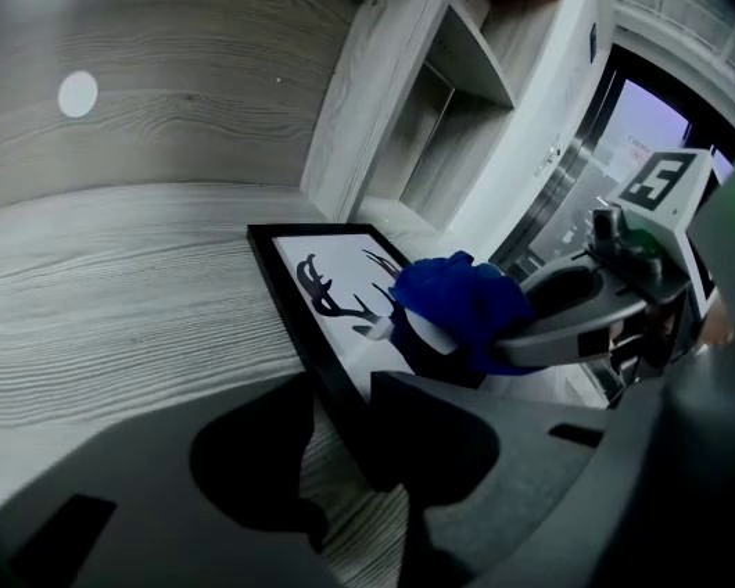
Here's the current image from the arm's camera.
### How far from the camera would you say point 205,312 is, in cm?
10.5 centimetres

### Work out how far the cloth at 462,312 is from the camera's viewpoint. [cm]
14.9 centimetres

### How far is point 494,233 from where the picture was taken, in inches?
15.5 inches

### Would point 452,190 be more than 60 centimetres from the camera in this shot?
no

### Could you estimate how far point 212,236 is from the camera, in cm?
14.7 centimetres

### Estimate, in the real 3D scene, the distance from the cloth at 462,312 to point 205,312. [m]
0.172 metres

